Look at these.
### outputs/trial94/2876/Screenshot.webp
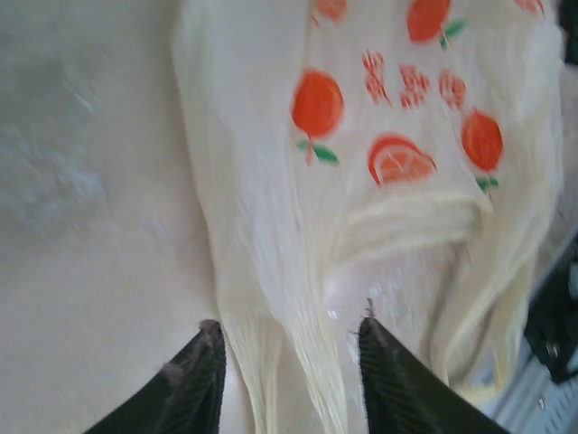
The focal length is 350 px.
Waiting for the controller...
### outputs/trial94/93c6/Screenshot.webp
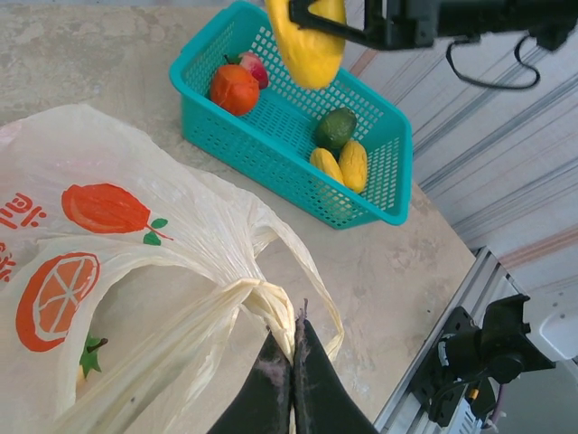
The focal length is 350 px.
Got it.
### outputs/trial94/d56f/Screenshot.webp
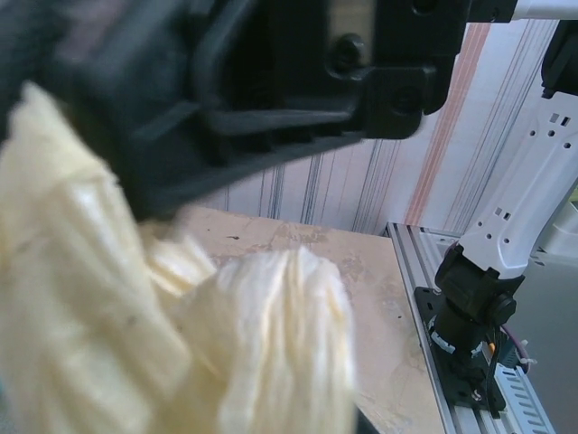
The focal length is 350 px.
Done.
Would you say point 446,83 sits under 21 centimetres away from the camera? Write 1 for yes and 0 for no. 1
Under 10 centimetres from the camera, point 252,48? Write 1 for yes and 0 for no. 1
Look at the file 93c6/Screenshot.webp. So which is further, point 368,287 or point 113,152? point 368,287
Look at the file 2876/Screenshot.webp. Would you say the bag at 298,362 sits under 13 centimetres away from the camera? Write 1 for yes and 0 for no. 0
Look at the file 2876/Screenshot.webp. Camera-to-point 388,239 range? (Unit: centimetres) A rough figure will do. 27 centimetres
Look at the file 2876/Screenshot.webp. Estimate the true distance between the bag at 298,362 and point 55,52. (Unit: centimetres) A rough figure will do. 22 centimetres
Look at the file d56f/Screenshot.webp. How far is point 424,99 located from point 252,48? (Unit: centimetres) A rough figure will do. 5 centimetres
